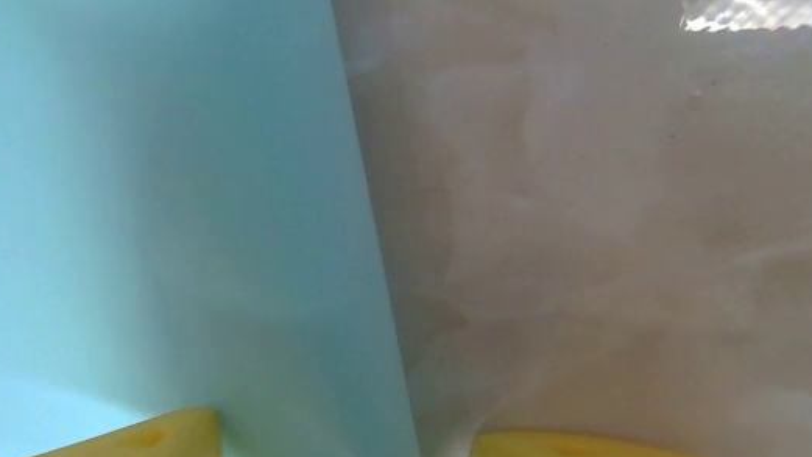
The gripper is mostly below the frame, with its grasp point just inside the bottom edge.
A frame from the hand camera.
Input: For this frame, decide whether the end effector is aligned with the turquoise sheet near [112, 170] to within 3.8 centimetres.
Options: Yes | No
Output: No
